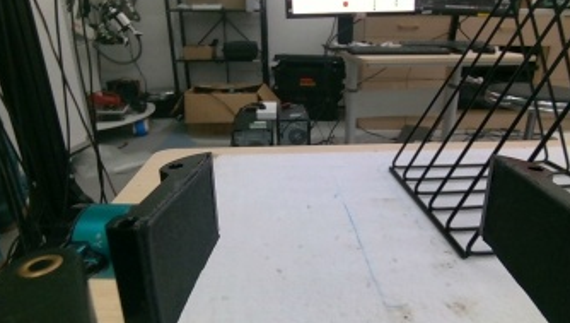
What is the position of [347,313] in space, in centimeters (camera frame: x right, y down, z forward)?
(3.6, 8.8, 21.3)

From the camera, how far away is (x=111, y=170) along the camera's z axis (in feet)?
7.000

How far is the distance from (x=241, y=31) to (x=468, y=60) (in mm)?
2144

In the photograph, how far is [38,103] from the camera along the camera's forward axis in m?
1.029

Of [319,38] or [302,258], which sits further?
[319,38]

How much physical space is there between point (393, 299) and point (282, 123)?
1554 millimetres

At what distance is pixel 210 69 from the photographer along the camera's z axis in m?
3.242

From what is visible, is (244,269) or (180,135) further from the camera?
(180,135)

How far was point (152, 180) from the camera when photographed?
0.445 metres

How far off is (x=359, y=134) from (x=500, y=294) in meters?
2.449

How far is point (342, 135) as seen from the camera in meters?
2.626

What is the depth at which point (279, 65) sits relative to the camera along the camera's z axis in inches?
110.75

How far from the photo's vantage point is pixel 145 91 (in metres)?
3.172

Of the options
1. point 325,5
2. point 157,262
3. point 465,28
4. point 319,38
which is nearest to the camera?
point 157,262

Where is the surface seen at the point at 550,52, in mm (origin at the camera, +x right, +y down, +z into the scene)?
(1841, -759, 2408)

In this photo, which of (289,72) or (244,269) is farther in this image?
(289,72)

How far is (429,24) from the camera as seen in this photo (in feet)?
7.991

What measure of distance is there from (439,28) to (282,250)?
259.3 centimetres

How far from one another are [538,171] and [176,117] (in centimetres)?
313.9

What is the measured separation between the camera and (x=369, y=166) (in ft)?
1.351

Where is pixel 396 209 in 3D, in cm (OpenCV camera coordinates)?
(9.9, 4.2, 32.1)

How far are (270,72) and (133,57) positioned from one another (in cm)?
111.0

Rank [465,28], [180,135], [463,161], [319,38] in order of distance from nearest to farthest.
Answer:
[463,161], [465,28], [180,135], [319,38]
